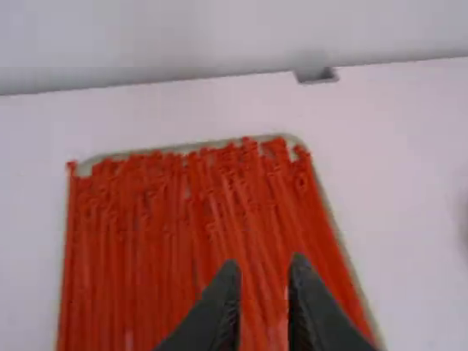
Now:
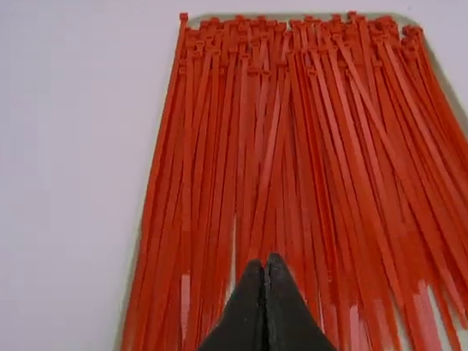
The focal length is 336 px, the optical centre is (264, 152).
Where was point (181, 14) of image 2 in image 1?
[69, 164]
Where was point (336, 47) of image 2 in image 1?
[233, 187]
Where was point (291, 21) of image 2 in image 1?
[187, 153]
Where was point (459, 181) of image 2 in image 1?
hidden
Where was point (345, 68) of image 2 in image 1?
[242, 214]
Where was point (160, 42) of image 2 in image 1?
[48, 196]
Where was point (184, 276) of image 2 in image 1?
out of view
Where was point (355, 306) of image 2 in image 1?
out of view
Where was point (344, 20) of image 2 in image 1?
[239, 144]
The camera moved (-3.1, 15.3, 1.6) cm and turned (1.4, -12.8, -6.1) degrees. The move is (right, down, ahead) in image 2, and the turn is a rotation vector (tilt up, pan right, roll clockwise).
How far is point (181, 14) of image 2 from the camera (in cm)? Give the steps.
In image 1: (69, 164)
Lens distortion: small
With the camera's turn undone = (69, 164) rotated by (-1.4, 12.8, 6.1) degrees = (158, 156)
Parallax in y = 156 − 14 = 142 px
Pixels from centre = 156 − 152 = 4 px
Depth = (focal length × move down − pixels from centre × move ahead) / parallax = (336 × 15.3 − 4 × 1.6) / 142 = (5140.8 − 6.4) / 142 = 5134.4 / 142 = 36.2 cm
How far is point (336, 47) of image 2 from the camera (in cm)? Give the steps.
In image 1: (233, 187)
Lens distortion: small
With the camera's turn undone = (233, 187) rotated by (-1.4, 12.8, 6.1) degrees = (304, 196)
Parallax in y = 196 − 47 = 149 px
Pixels from centre = 196 − 152 = 44 px
Depth = (focal length × move down − pixels from centre × move ahead) / parallax = (336 × 15.3 − 44 × 1.6) / 149 = (5140.8 − 70.4) / 149 = 5070.4 / 149 = 34.0 cm
